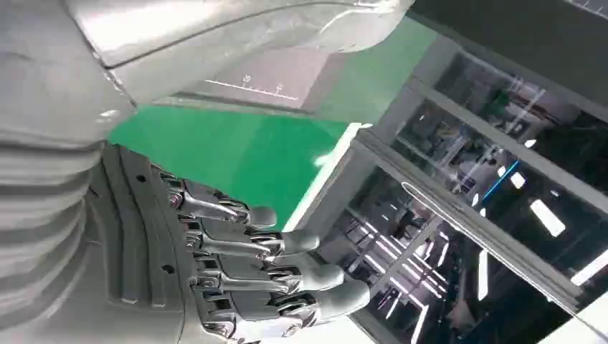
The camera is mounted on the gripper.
<question>Could you estimate how far the spot at pixel (588, 15) is from the camera in millimetres?</question>
<answer>222mm</answer>
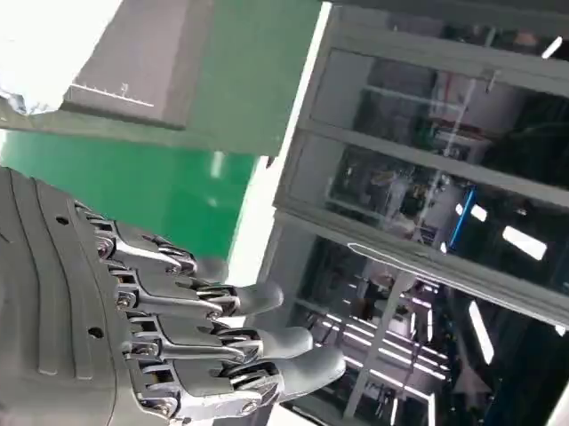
<question>Could you estimate how far the spot at pixel (40, 119) is from the camera in millimetres?</question>
<answer>290mm</answer>
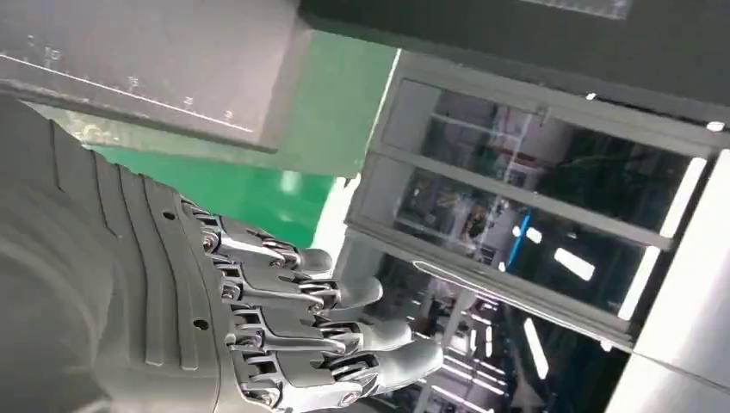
<question>Could you estimate how far the spot at pixel (580, 80) is from the camera in millimetres?</question>
<answer>307mm</answer>
